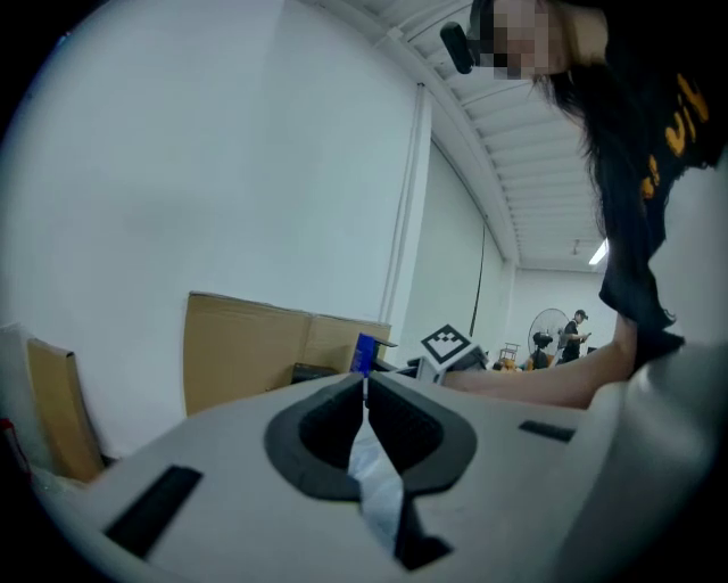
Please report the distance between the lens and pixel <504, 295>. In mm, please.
2994
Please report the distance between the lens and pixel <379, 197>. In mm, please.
601
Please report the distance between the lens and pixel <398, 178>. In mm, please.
664
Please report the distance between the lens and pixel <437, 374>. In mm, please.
187
